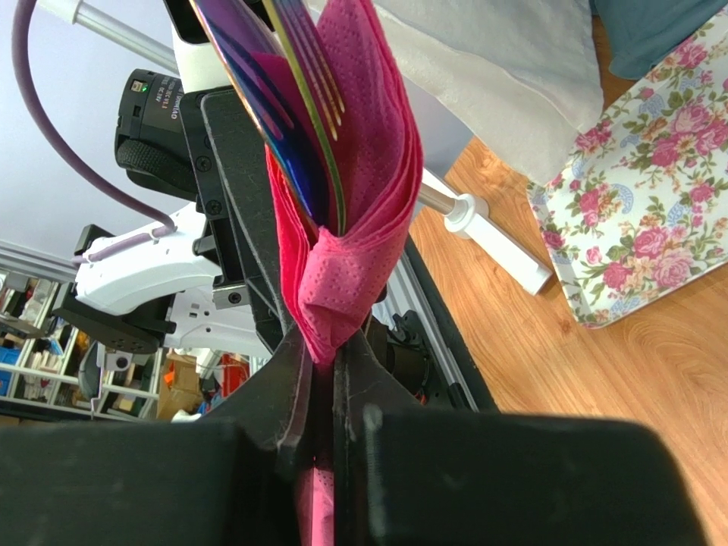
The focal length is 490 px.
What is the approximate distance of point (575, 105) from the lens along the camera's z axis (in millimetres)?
472

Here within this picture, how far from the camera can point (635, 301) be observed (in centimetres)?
45.5

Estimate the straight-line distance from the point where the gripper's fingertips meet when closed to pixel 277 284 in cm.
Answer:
3.1

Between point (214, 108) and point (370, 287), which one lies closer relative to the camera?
point (370, 287)

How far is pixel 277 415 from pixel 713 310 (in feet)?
1.42

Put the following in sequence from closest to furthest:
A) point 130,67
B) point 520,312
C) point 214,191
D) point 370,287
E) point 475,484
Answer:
point 475,484 < point 370,287 < point 214,191 < point 520,312 < point 130,67

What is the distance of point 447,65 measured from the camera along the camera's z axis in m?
0.43

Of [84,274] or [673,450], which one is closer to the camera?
[673,450]

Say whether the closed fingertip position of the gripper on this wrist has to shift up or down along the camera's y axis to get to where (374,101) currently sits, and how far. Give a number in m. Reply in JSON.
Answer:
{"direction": "up", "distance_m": 0.051}

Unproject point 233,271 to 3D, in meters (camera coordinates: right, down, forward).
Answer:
(-0.062, -0.001, 0.228)

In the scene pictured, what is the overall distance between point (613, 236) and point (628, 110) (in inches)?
5.44

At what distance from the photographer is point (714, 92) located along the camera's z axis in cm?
45.1

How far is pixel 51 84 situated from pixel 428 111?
525mm

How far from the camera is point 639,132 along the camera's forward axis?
1.654 feet

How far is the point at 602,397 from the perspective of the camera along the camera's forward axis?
45.6cm

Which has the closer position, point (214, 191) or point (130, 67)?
point (214, 191)

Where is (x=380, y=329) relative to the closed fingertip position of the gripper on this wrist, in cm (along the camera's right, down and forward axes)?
(3.2, 5.5, 47.5)

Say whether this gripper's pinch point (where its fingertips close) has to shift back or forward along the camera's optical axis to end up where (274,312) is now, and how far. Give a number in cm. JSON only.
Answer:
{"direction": "forward", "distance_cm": 5.2}

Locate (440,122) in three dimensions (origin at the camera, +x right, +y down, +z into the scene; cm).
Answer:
(11.3, -22.8, 75.0)

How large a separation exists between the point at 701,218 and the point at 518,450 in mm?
483

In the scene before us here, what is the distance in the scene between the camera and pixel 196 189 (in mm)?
280

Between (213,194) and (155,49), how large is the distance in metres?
0.38

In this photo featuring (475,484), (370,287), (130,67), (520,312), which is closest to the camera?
(475,484)

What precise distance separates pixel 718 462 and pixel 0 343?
5141 millimetres

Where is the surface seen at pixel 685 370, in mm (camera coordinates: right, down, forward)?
(253, 77, 406)

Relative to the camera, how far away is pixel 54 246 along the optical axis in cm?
78.1

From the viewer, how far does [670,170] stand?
1.519 feet
